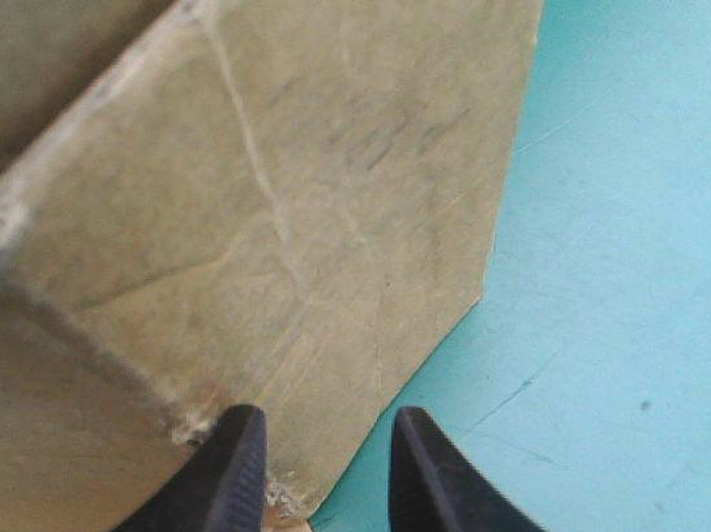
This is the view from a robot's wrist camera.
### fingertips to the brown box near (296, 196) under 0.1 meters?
Yep.

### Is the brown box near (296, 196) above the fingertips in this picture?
Yep.

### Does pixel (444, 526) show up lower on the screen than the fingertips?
Yep.

